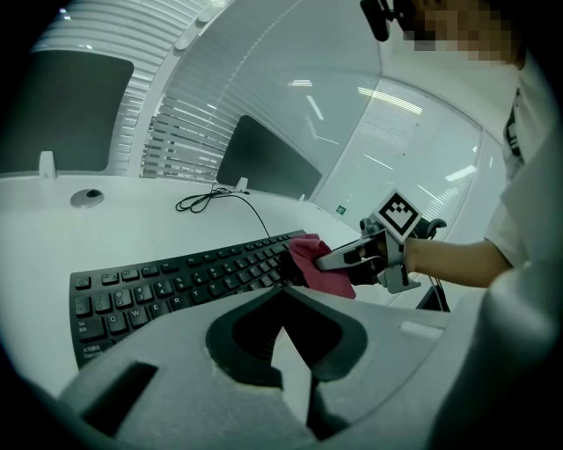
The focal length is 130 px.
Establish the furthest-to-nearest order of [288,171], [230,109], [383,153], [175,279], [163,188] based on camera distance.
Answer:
[383,153]
[288,171]
[230,109]
[163,188]
[175,279]

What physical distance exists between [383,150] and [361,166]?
247 millimetres

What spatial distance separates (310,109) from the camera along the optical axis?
1.746 ft

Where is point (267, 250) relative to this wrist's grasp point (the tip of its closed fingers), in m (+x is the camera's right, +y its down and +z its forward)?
(-0.031, -0.007, 0.117)

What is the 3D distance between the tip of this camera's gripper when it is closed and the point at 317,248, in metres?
0.113

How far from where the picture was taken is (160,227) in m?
0.169

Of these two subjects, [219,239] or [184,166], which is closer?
[219,239]

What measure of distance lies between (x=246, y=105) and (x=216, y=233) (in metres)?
0.424

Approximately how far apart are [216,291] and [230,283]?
1.9cm

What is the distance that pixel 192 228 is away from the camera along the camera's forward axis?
0.676 ft

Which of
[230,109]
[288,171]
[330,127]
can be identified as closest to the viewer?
[230,109]

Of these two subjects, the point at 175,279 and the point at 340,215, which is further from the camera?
the point at 340,215

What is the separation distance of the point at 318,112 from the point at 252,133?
1.507ft

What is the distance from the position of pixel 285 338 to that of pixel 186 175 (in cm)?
45.8

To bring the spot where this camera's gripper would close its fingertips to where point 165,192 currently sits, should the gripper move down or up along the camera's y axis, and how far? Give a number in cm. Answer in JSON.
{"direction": "up", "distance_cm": 12.4}

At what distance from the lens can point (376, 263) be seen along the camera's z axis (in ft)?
0.659

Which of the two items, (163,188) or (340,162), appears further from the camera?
(340,162)

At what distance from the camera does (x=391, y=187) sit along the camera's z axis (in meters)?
0.895

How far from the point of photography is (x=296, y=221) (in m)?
0.503

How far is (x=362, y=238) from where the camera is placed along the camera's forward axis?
0.208 meters

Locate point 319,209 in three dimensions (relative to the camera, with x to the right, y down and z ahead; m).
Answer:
(0.311, -0.110, 1.048)

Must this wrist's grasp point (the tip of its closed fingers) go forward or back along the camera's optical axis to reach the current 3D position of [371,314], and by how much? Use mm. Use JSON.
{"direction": "back", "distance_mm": 55}

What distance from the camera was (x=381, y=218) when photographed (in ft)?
0.565

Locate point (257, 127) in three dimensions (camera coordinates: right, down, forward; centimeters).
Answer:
(-8.0, -31.8, 38.3)

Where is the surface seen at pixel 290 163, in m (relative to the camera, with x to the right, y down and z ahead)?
(0.047, -0.296, 0.628)

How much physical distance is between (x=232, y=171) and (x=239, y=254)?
1.135ft

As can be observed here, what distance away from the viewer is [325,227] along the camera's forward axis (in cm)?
63.5
